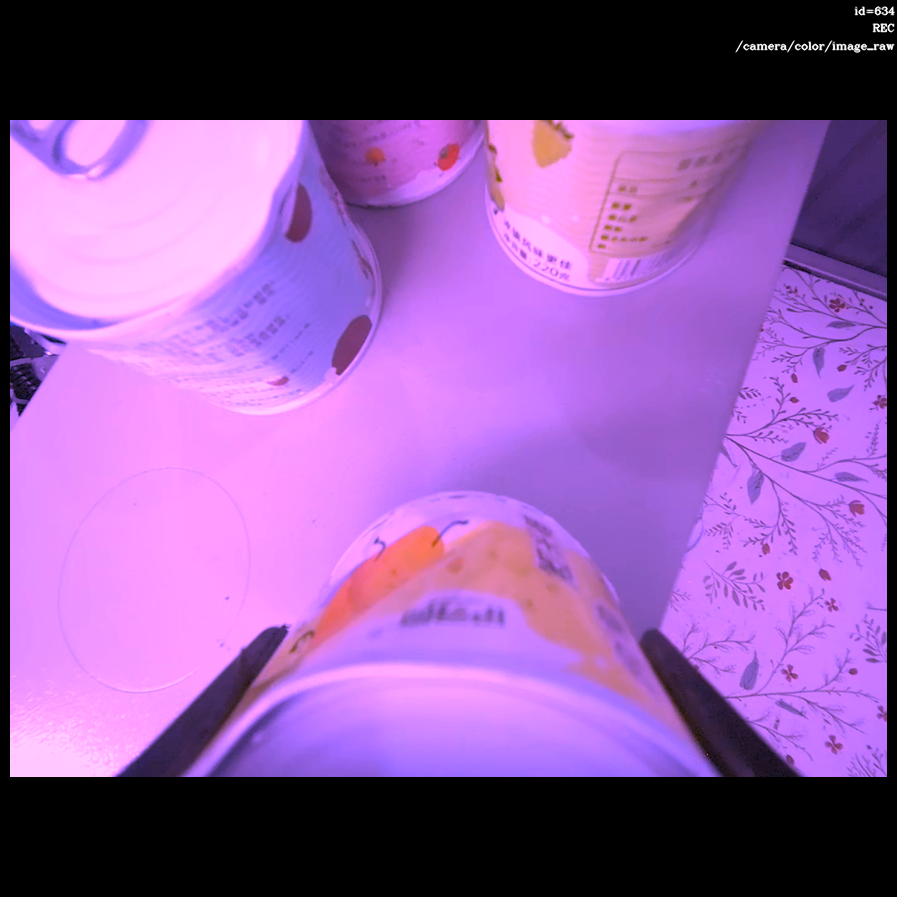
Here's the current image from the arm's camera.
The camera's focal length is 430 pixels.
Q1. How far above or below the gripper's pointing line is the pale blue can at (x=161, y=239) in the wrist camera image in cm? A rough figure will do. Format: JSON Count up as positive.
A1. {"up_cm": 8}

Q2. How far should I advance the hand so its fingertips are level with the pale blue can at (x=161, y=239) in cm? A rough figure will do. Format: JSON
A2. {"answer_cm": 3}

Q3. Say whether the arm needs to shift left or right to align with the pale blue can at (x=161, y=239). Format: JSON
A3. {"answer": "left"}

